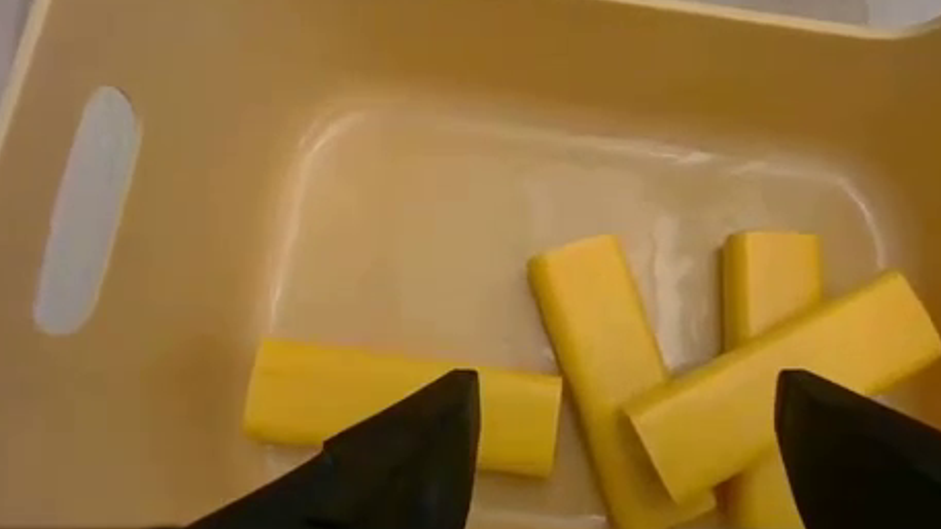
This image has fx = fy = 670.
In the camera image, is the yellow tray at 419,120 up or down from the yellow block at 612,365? up
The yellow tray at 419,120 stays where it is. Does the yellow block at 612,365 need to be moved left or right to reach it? left
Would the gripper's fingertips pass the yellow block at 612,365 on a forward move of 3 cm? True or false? false
